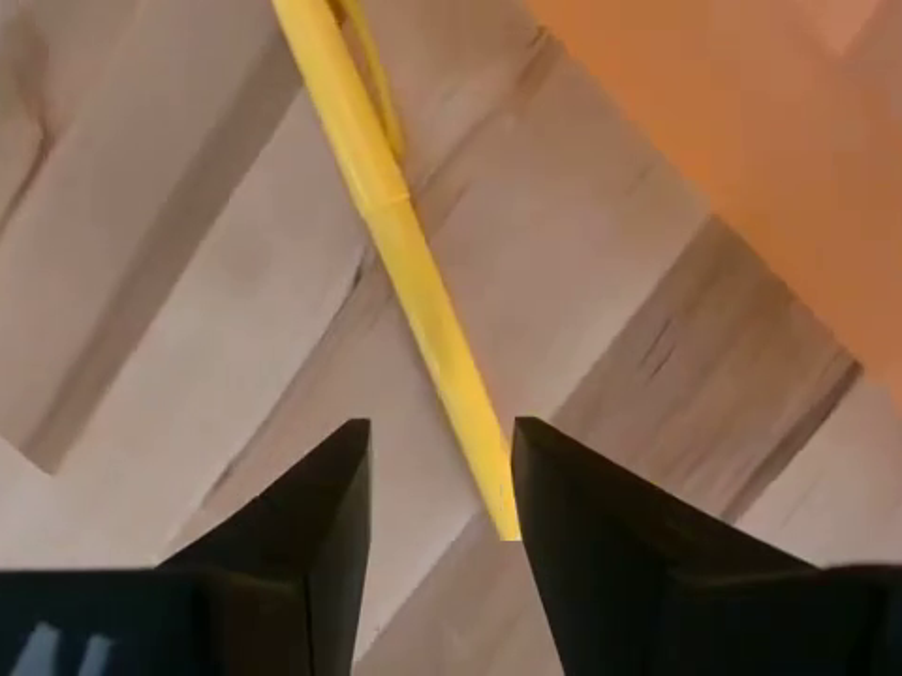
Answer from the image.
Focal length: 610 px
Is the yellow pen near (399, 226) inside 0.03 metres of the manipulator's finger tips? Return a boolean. false
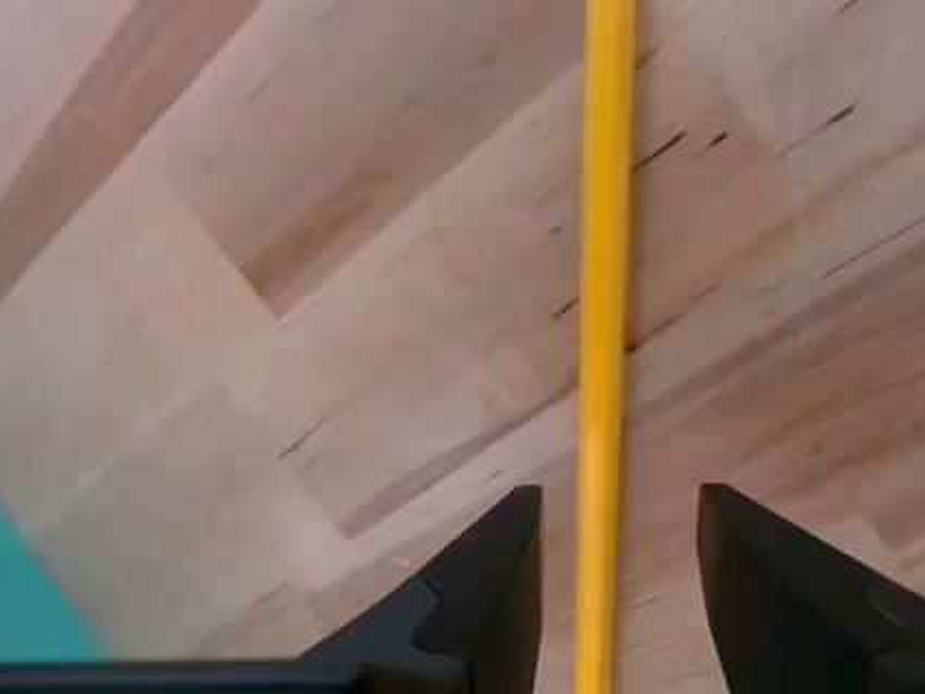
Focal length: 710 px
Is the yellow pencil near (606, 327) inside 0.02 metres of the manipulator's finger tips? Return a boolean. false
